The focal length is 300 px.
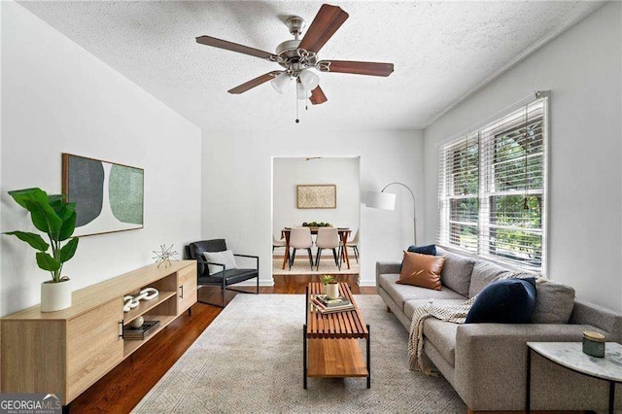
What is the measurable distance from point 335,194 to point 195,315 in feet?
15.1

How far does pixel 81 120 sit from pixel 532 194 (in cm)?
370

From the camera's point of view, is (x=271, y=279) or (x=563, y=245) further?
(x=271, y=279)

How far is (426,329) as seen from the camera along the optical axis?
2230 mm

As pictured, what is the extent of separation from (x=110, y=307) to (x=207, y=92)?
232 cm

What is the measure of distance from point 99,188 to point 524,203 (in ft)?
11.8

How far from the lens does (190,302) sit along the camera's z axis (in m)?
3.36

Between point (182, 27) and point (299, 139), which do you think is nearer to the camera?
point (182, 27)

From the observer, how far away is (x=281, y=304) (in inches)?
153

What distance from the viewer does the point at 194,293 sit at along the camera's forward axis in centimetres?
350

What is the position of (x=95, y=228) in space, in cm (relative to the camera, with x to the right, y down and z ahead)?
(-182, 18, 251)

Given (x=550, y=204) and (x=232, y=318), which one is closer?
(x=550, y=204)

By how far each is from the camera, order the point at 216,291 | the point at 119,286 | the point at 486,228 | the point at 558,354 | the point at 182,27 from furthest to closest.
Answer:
the point at 216,291
the point at 486,228
the point at 119,286
the point at 182,27
the point at 558,354

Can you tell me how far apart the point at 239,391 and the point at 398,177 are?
3874 millimetres

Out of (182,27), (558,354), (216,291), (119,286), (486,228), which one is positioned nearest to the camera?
(558,354)

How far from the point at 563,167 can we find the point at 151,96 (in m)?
3.94

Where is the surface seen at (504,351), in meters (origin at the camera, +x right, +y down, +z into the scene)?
(1.07, 0.80, 1.65)

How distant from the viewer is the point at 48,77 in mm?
2066

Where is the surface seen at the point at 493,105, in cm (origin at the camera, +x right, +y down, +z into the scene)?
(181, -101, 296)

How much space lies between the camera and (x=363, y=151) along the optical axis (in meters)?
4.93

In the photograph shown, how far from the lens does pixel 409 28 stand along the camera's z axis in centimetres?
210

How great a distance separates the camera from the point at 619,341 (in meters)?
1.60

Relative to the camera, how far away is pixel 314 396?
6.59 feet
